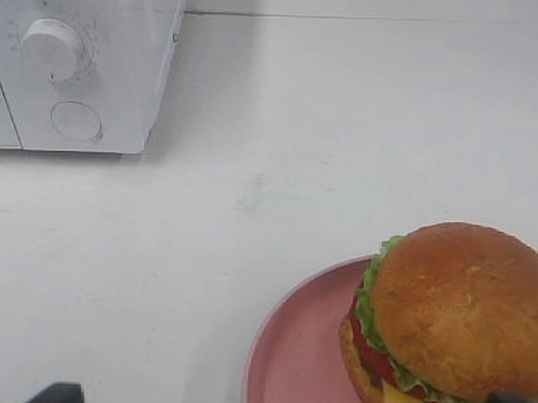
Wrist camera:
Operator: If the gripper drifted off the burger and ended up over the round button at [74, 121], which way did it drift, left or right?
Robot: left
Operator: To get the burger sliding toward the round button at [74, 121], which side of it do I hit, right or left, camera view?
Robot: right
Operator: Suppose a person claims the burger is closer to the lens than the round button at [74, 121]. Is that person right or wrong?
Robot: right
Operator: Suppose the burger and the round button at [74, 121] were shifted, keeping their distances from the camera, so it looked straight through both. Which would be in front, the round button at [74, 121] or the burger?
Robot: the burger
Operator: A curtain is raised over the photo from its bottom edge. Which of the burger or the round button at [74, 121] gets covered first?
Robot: the burger
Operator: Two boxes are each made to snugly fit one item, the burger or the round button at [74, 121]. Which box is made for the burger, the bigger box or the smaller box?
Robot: the bigger box
